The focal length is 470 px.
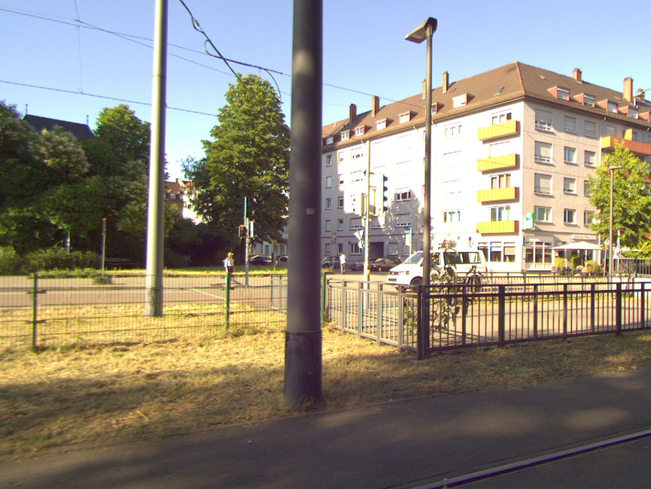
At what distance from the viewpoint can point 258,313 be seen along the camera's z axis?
809cm

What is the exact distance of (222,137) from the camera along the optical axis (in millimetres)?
41390

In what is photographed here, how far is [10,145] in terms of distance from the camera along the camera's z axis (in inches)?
1207

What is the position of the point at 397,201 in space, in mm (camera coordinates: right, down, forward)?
(8364, -4712, 53690)

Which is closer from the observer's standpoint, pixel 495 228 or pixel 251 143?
pixel 251 143

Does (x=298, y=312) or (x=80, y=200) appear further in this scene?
(x=80, y=200)

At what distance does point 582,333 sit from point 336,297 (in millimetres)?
4022

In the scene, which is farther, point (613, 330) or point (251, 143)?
point (251, 143)

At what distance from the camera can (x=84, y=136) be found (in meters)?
31.4

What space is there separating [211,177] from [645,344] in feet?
123

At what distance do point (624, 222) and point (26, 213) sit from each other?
3983 centimetres

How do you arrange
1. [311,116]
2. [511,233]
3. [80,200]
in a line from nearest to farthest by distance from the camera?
[311,116]
[80,200]
[511,233]

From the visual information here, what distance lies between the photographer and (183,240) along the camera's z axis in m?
41.6

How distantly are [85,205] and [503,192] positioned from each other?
32.5m

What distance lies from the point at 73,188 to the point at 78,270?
7.47 metres

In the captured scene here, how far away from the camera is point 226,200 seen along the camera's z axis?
40740 mm

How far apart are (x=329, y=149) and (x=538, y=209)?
31062mm

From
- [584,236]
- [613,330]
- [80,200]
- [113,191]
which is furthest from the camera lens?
[584,236]

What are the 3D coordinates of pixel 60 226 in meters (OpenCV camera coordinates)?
(-16.05, -1.06, 30.75)

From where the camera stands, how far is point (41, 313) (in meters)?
7.81

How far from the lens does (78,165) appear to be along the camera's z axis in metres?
31.4

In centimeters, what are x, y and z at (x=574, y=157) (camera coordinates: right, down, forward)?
(2427, -819, 4405)

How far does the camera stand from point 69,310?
26.9 feet
